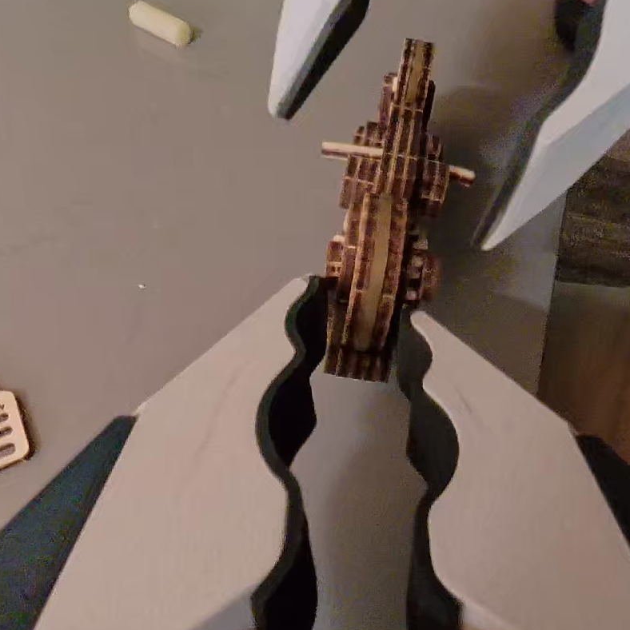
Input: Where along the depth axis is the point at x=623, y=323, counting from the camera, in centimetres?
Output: 28.9
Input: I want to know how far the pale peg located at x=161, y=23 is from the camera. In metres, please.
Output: 0.275
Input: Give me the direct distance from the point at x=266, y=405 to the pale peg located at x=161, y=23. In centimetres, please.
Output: 22.5
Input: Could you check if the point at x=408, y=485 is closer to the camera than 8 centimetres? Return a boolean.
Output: false
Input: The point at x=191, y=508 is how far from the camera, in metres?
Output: 0.081
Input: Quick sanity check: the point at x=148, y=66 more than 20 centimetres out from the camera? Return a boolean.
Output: true
